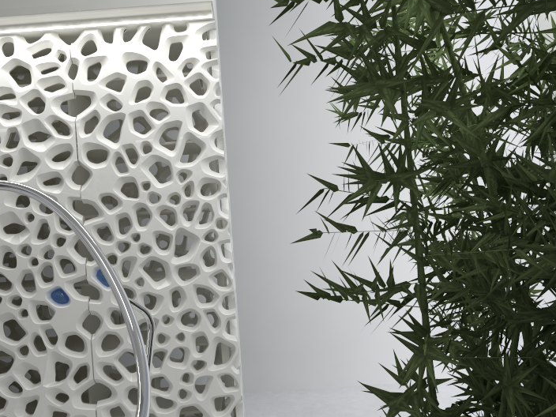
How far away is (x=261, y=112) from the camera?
707 centimetres

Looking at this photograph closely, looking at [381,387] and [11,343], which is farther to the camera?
[381,387]

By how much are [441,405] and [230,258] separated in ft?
8.61

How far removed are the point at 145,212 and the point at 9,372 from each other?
1.44 m

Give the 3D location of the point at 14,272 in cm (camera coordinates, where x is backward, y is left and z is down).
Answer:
(-468, 180, 43)

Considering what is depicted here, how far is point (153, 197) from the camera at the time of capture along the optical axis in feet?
23.0

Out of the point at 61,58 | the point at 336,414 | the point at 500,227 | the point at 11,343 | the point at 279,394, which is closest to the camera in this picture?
the point at 500,227

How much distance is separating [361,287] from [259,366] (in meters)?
5.48

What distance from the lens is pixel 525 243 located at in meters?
1.91

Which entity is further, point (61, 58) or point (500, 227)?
point (61, 58)

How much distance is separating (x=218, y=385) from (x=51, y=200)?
5.74ft

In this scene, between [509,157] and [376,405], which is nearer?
[509,157]

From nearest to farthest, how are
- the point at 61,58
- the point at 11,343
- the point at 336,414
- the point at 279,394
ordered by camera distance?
the point at 11,343
the point at 61,58
the point at 336,414
the point at 279,394

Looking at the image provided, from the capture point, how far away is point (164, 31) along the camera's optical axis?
4.77 meters

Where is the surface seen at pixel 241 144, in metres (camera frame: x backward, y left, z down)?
(-7.05, 0.37, -0.65)

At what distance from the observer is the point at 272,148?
7068mm

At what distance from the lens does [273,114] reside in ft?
23.2

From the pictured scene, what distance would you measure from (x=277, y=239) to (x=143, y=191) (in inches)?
99.2

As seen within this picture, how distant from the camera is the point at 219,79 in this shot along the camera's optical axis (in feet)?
16.1

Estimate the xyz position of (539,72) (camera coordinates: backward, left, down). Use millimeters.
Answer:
(-2213, -797, -416)

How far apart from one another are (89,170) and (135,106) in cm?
54

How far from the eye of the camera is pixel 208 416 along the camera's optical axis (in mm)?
4751

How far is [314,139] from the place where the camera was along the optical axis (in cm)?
709
